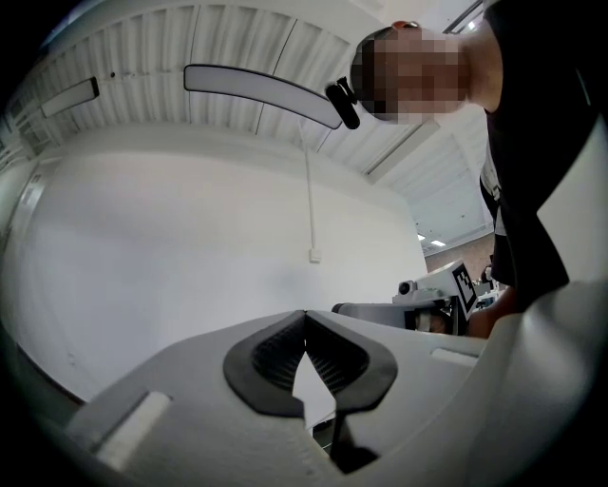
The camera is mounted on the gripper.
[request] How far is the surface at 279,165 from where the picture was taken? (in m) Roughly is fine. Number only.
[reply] 1.4
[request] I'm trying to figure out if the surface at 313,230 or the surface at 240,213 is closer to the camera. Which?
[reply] surface at 240,213
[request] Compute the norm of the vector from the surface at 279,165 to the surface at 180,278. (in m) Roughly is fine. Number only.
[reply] 1.3
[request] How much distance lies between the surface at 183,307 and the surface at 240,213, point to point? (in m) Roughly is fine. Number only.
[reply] 0.7
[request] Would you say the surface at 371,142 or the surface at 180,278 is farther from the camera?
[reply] surface at 371,142
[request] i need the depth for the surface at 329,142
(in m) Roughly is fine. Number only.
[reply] 1.6
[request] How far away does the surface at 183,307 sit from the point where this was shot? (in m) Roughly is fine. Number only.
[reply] 0.6
